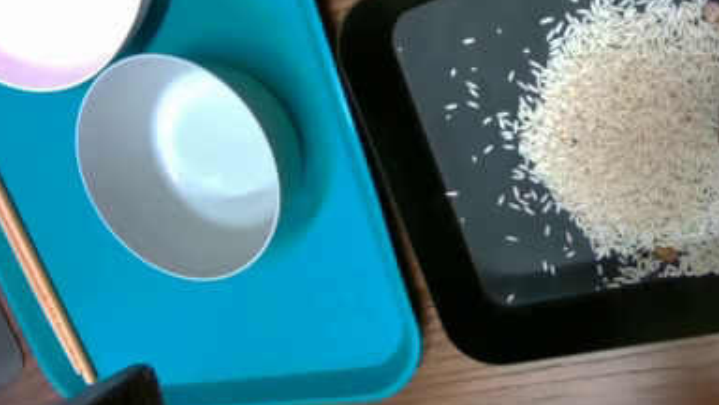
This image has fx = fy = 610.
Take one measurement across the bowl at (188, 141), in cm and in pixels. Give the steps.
Real size ≈ 11.2 cm
Edges: (79, 120), (281, 205)
Size in pixels = √((281 − 79)² + (205 − 120)²) = 219 px
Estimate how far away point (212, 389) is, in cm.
41.2
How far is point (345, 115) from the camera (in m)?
0.30
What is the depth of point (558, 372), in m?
0.34
